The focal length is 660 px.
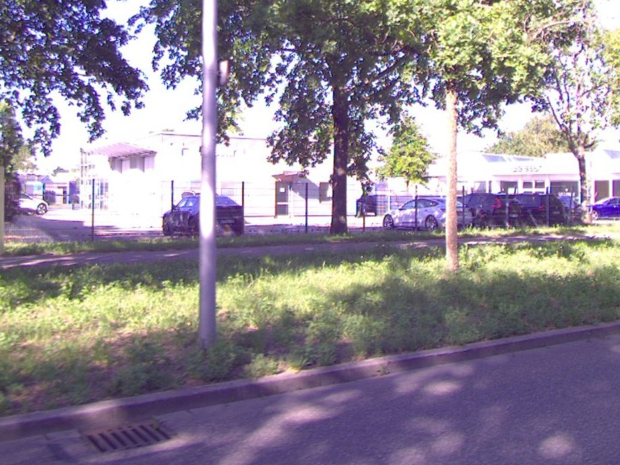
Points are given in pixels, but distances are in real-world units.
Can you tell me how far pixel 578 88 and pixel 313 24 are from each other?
21411mm

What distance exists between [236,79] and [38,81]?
5808 millimetres

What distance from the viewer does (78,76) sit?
1515 centimetres

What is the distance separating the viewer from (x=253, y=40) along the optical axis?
17.7 meters

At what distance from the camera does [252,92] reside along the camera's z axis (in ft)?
66.0

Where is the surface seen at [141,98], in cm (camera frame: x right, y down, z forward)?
(-441, -334, 1677)

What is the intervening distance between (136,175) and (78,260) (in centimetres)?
2973

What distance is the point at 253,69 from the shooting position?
20.2 meters

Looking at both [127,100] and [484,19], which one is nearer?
[484,19]

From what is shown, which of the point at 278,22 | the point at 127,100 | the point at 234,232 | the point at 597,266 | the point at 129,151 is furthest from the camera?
the point at 129,151

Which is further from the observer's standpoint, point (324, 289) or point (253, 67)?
point (253, 67)

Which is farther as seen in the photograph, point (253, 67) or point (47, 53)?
point (253, 67)

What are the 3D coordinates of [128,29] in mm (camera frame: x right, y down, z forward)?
(-4354, -4661, 15255)

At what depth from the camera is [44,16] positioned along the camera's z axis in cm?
1617

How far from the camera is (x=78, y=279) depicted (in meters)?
9.17

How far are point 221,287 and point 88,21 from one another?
896 cm

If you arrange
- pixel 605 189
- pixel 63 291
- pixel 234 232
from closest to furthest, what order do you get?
1. pixel 63 291
2. pixel 234 232
3. pixel 605 189

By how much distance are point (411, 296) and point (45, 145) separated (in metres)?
12.1

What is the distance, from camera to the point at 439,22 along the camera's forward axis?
28.4 feet

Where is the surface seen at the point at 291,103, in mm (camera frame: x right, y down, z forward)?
(-422, -2711, 14219)

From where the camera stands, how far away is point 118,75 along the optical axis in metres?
16.4

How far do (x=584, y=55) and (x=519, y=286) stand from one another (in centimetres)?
2102

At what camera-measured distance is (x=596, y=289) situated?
869 centimetres
